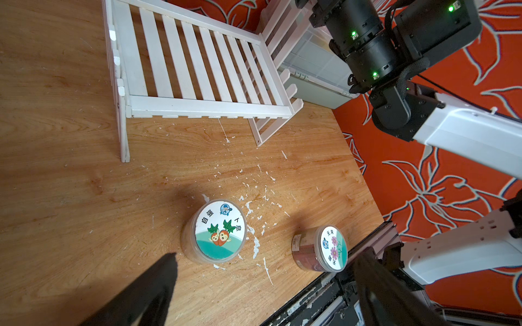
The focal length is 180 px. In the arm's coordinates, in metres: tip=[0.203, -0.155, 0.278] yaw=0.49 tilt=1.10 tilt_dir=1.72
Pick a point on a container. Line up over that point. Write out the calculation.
Container: at (213, 234)
Where the gripper would land: (172, 267)
Error right in the picture ~ 0.030 m
Error up in the picture ~ 0.037 m
Picture right, in the arm's axes = (cos(yaw), sin(yaw)) = (cos(0.49), sin(0.49)) = (0.882, 0.471)
Picture up, in the arm's axes = (-sin(yaw), cos(yaw)) = (-0.471, 0.882)
Move = error right * picture right + error up * picture up = 0.030 * (0.882, 0.471) + 0.037 * (-0.471, 0.882) = (0.009, 0.047) m
Target = tip + move = (0.203, -0.155) + (0.009, 0.047) = (0.212, -0.108) m
Length of the move = sqrt(0.009**2 + 0.047**2) = 0.048 m
Lined up already (within 0.02 m)? 0.048 >= 0.02, so no
